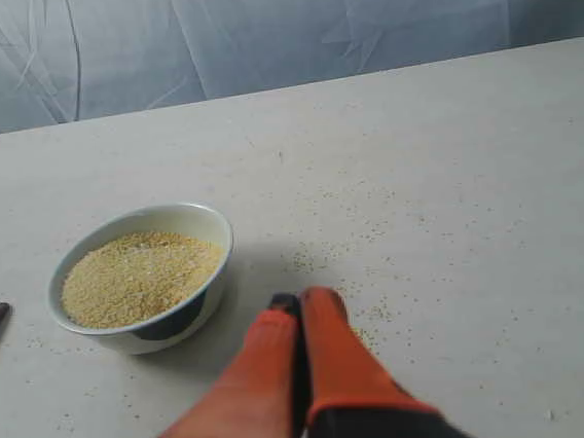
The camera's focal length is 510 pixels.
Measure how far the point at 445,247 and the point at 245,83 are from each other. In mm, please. roughly 505 mm
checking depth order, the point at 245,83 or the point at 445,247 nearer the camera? the point at 445,247
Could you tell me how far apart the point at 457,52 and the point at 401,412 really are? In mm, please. roughly 744 mm
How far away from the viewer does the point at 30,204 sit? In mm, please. roughly 555 mm
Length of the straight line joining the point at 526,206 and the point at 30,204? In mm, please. roughly 493 mm
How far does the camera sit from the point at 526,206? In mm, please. roughly 402 mm
